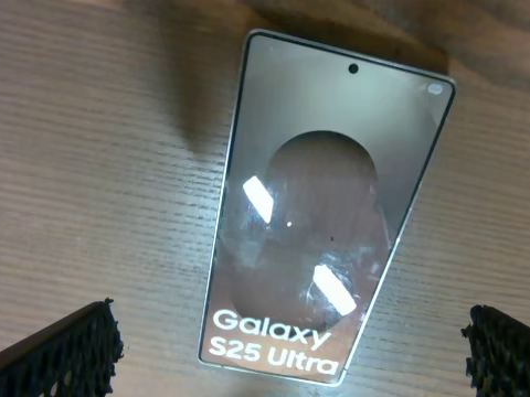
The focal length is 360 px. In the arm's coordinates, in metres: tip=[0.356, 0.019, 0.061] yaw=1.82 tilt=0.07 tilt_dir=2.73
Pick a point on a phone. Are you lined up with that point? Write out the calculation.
Phone: at (341, 110)
Spot straight below the gripper: (293, 219)
Error right in the image: about 0.018 m
Error up in the image: about 0.046 m
Image right, in the arm's axes = (cos(yaw), sin(yaw)) = (cos(1.82), sin(1.82)) = (-0.247, 0.969)
Image up, in the arm's axes = (-sin(yaw), cos(yaw)) = (-0.969, -0.247)
Move = error right * image right + error up * image up = 0.018 * (-0.247, 0.969) + 0.046 * (-0.969, -0.247) = (-0.049, 0.006) m
Goal = tip + move = (0.356, 0.019) + (-0.049, 0.006) = (0.307, 0.025) m
Distance to move = sqrt((-0.049)^2 + 0.006^2) = 0.049 m
Lined up (within 0.02 m)? 0.049 >= 0.02, so no
